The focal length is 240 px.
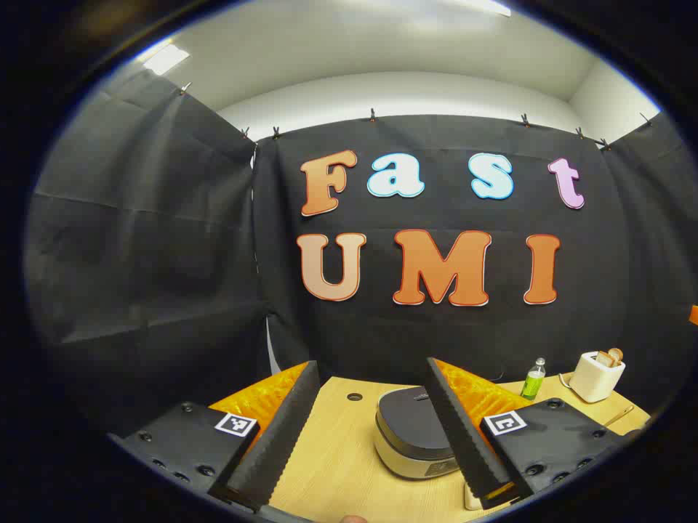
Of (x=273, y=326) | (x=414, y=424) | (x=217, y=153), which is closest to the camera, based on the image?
(x=414, y=424)

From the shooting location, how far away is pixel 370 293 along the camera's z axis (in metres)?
0.911

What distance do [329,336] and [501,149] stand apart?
1220mm

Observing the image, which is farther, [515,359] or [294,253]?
[294,253]

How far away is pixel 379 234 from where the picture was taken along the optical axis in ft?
2.949

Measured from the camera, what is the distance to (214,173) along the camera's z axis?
0.829 meters

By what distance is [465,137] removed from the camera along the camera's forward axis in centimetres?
78.1

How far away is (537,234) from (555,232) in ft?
0.325

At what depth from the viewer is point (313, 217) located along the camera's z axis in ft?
3.318

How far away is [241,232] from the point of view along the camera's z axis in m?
1.034

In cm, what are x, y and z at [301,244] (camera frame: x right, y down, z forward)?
(-21.9, -8.9, 104.3)

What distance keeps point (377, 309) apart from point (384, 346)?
184 millimetres

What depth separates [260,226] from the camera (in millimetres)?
1106

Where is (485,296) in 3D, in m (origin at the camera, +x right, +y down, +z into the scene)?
(0.504, 0.146, 0.745)

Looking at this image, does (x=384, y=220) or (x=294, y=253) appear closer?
(x=384, y=220)

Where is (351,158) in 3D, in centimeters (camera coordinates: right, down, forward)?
(0.4, -53.0, 95.8)

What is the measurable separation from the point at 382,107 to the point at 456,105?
390mm

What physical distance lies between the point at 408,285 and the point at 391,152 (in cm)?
64.4

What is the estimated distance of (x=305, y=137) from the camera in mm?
1053

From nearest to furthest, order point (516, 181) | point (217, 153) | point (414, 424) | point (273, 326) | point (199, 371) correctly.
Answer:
point (414, 424)
point (199, 371)
point (516, 181)
point (217, 153)
point (273, 326)

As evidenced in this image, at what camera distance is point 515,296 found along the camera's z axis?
703 millimetres

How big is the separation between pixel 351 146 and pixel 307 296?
824mm
